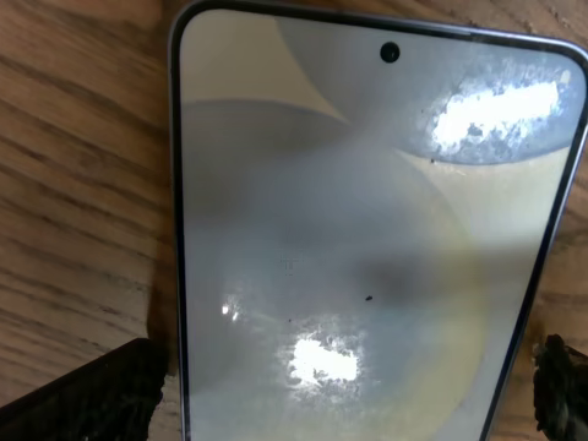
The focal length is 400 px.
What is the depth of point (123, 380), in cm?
8.2
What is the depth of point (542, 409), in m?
0.100
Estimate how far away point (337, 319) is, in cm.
8.6
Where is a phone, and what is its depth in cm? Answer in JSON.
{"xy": [379, 134], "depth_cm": 7.2}
